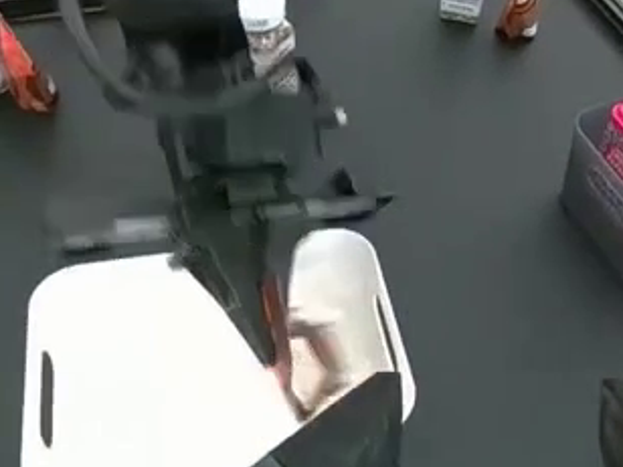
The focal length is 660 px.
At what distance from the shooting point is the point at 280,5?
0.53 m

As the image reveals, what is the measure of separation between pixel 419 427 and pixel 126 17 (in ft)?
0.94

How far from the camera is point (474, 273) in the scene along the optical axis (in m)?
0.49

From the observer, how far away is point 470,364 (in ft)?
1.46

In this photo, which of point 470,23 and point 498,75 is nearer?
point 498,75

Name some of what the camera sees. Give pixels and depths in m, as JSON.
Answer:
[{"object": "white bin", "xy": [126, 395], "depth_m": 0.430}]

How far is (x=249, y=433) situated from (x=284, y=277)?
0.12 metres

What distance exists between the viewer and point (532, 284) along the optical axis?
1.590 feet

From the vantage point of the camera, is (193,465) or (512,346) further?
(512,346)

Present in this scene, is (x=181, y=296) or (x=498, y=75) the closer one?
(x=181, y=296)

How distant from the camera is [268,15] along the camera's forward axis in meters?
0.52

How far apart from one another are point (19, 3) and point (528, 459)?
1.991 ft

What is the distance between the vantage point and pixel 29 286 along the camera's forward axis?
1.644 feet

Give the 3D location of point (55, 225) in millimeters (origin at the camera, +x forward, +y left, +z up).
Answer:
(322, 112, 3)

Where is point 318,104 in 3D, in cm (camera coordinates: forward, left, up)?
(32.0, -0.5, 6.1)

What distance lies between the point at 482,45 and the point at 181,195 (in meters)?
0.43

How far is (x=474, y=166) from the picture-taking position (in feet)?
1.85

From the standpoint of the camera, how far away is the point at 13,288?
1.646 feet
